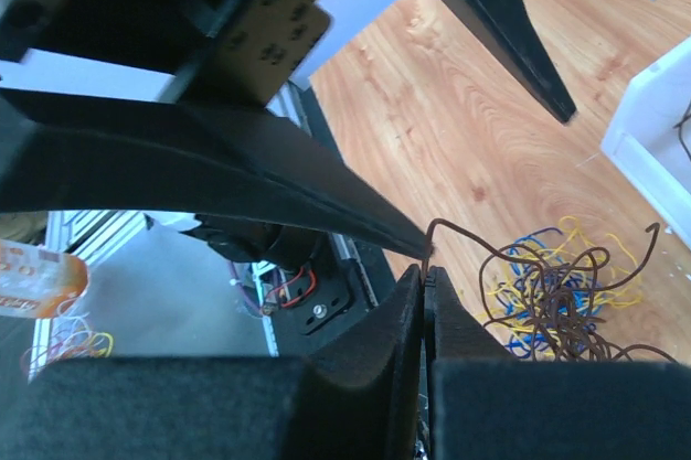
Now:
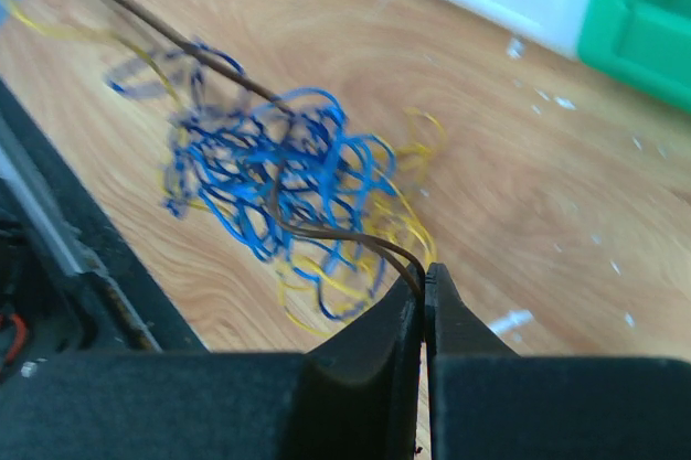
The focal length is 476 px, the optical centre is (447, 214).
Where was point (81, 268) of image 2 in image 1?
[349, 255]
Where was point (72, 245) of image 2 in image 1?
[347, 242]
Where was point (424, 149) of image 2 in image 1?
[591, 270]
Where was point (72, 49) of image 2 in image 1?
[369, 101]
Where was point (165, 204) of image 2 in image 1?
hidden
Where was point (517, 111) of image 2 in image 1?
[658, 271]
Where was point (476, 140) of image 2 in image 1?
[626, 279]
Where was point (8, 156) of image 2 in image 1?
hidden
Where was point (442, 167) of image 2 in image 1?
[599, 287]
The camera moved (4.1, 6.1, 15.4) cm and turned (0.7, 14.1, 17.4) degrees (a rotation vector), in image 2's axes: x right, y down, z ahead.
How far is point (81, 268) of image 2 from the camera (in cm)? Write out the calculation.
Match in image 1: (349, 255)
Lens distortion: small
With the camera's turn undone = (349, 255) rotated by (-0.7, -14.1, -17.4) degrees = (239, 313)
Disparity in x = 239 - 81 = 158 px
Pixels from centre = 239 - 447 = -208 px
Depth = (focal length · move right - pixels from centre · move ahead) / disparity = (476 · 4.1 - (-208) · 15.4) / 158 = (1951.6 - (-3203.2)) / 158 = 5154.8 / 158 = 32.6 cm
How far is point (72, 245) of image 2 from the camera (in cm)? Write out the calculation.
Match in image 1: (347, 242)
Lens distortion: small
With the camera's turn undone = (347, 242) rotated by (-0.7, -14.1, -17.4) degrees = (233, 300)
Disparity in x = 233 - 72 = 161 px
Pixels from centre = 233 - 447 = -214 px
Depth = (focal length · move right - pixels from centre · move ahead) / disparity = (476 · 4.1 - (-214) · 15.4) / 161 = (1951.6 - (-3295.6)) / 161 = 5247.2 / 161 = 32.6 cm
